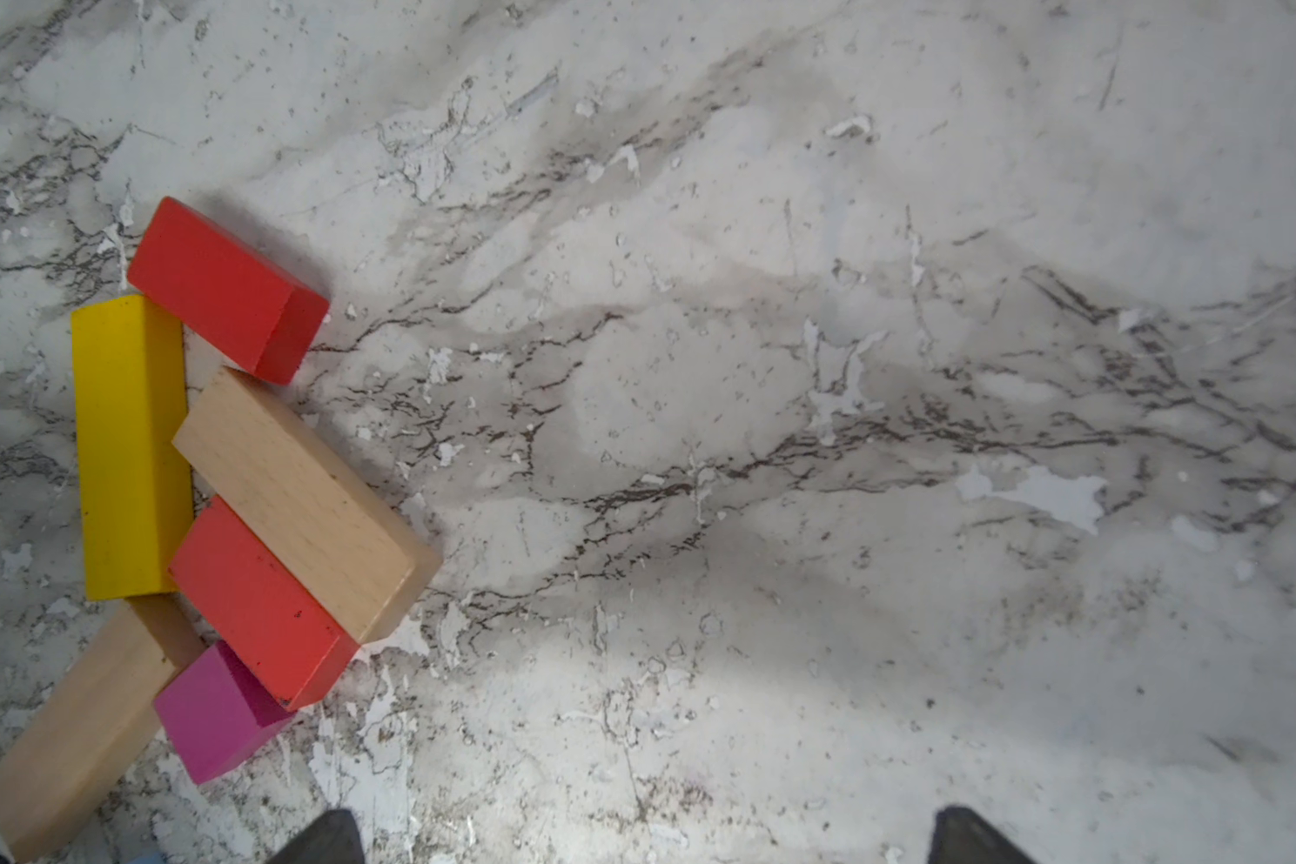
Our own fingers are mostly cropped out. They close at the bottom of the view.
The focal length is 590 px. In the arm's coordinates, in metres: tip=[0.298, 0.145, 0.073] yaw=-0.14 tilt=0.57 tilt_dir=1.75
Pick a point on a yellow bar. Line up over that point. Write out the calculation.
Yellow bar: pixel (130, 338)
Spot straight below the gripper: (681, 731)
Gap right in the picture ≈ -0.178 m
Gap up in the picture ≈ 0.109 m
Picture right, in the arm's axes = (cos(yaw), sin(yaw)) = (cos(-0.14), sin(-0.14)) = (0.990, -0.140)
Picture up, in the arm's axes = (-sin(yaw), cos(yaw)) = (0.140, 0.990)
Move = gap right * picture right + gap up * picture up = -0.178 * (0.990, -0.140) + 0.109 * (0.140, 0.990) = (-0.161, 0.133) m
Target = tip + move = (0.298, 0.145) + (-0.161, 0.133) = (0.137, 0.278) m
Length of the move = sqrt((-0.161)^2 + 0.133^2) = 0.209 m
Already lined up (within 0.02 m)? 0.209 >= 0.02, so no
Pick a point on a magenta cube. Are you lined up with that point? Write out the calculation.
Magenta cube: pixel (222, 716)
Spot straight below the gripper: (681, 731)
Gap right in the picture ≈ -0.139 m
Gap up in the picture ≈ -0.001 m
Picture right, in the arm's axes = (cos(yaw), sin(yaw)) = (cos(-0.14), sin(-0.14)) = (0.990, -0.140)
Picture up, in the arm's axes = (-sin(yaw), cos(yaw)) = (0.140, 0.990)
Move = gap right * picture right + gap up * picture up = -0.139 * (0.990, -0.140) + (-0.001) * (0.140, 0.990) = (-0.138, 0.018) m
Target = tip + move = (0.298, 0.145) + (-0.138, 0.018) = (0.160, 0.163) m
Length of the move = sqrt((-0.138)^2 + 0.018^2) = 0.139 m
Lined up (within 0.02 m)? 0.139 >= 0.02, so no
